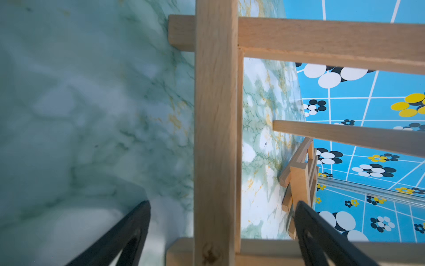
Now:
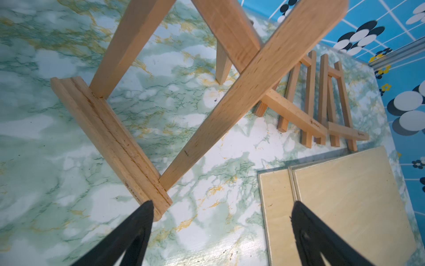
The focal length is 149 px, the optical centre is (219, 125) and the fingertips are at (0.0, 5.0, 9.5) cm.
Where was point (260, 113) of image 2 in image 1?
[285, 183]
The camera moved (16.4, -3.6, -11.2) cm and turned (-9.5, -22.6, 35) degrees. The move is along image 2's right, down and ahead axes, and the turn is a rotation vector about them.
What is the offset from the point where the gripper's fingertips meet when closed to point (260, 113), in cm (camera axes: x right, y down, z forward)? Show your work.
Match in image 1: (285, 183)
Lens distortion: small
Corrected for the turn = (285, 183) rotated by (9.5, 22.6, -35) degrees = (393, 88)
Disparity in x = 393 - 260 = 133 px
Pixels from centre = 393 - 219 = 174 px
Depth = (focal length · move right - pixels from centre · move ahead) / disparity = (149 · 16.4 - 174 · (-11.2)) / 133 = (2443.6 - (-1948.8)) / 133 = 4392.4 / 133 = 33.0 cm
Right of the camera ≈ 9.1 cm
Down from the camera ≈ -2.4 cm
Offset = (right, down, depth) - fingertips = (9.1, -2.4, 33.0) - (0.0, 5.0, 9.5) = (9.1, -7.4, 23.5) cm
Is that point where the fingertips would close? no
